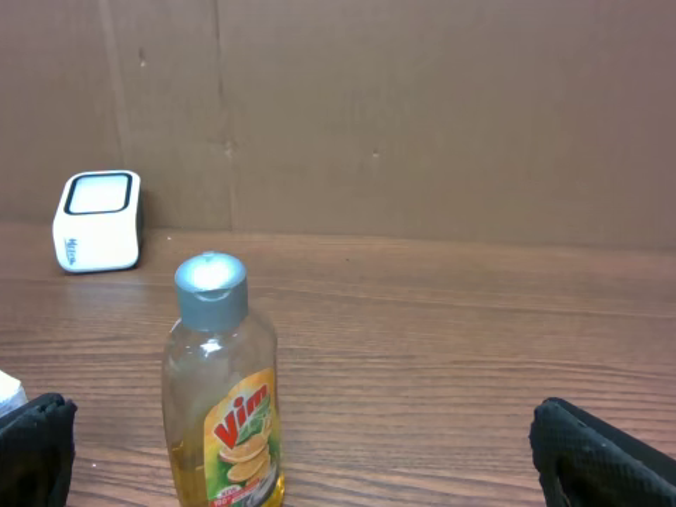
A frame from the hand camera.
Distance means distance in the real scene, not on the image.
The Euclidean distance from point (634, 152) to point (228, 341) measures 56.3 centimeters.
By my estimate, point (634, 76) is 52.3 centimeters from the camera.
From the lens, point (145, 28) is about 53.2 centimeters away.
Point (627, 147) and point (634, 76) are 8.0 centimeters apart.
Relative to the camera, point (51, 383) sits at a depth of 35.3 centimeters.
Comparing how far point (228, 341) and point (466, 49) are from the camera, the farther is point (466, 49).
